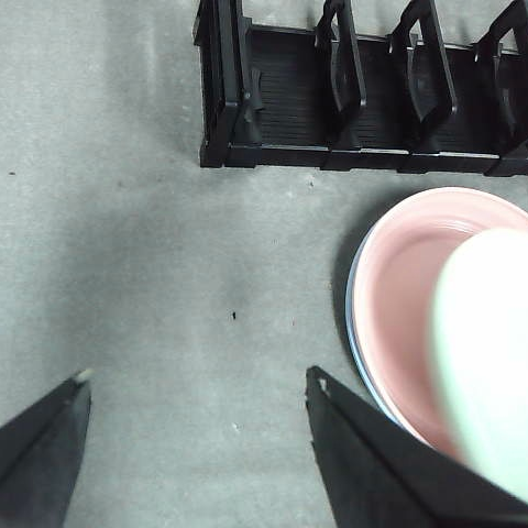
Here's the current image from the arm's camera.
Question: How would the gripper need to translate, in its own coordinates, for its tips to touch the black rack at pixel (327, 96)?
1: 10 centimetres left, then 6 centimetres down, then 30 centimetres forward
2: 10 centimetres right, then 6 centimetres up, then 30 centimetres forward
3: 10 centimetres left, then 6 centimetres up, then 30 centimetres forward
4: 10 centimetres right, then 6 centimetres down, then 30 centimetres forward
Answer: 2

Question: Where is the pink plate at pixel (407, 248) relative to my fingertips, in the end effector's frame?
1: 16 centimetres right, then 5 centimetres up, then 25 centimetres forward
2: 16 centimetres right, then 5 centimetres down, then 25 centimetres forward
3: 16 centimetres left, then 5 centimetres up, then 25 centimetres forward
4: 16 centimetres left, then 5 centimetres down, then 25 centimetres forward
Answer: 2

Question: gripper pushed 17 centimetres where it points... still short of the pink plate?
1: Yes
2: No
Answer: 1

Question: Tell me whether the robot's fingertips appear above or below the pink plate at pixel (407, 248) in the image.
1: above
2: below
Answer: 2

